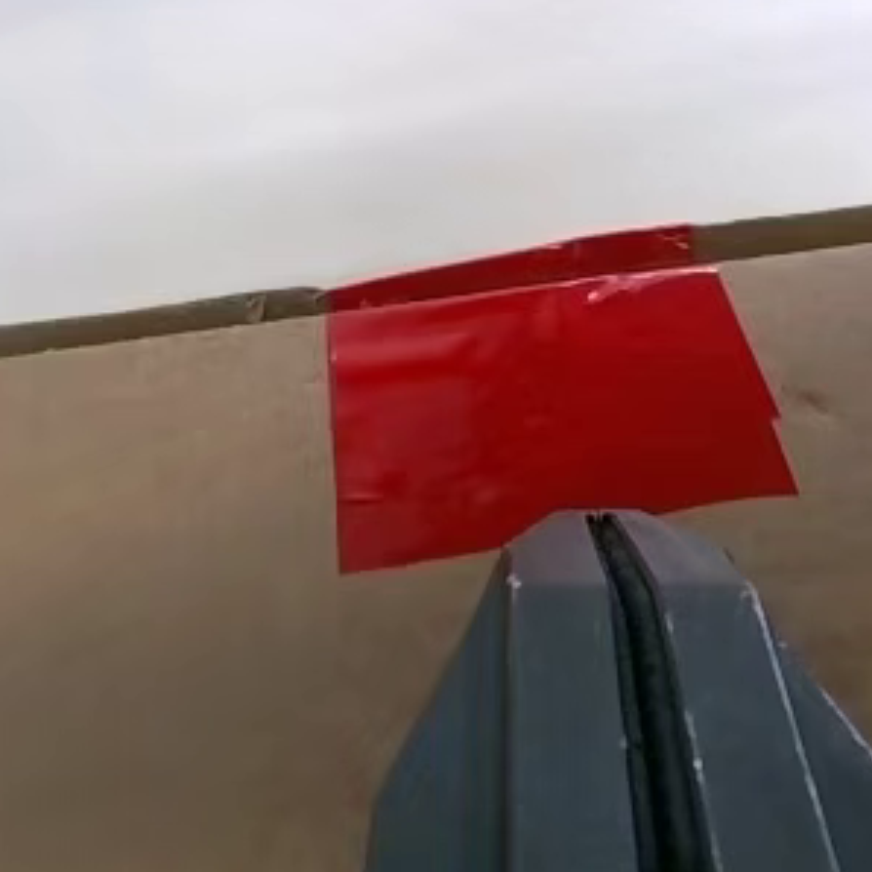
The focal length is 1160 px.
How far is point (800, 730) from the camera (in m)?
0.068
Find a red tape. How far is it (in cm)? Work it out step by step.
Location: (495, 411)
Edges: (336, 443), (765, 385)
Apparent size = sqrt((765 - 336)^2 + (443 - 385)^2) = 433 px
Physical size: about 4.3 cm
Depth = focal length * physical size / apparent size = 1160 * 4.3 / 433 = 11.5 cm
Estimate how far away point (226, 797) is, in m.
0.097
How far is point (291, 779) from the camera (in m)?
0.097
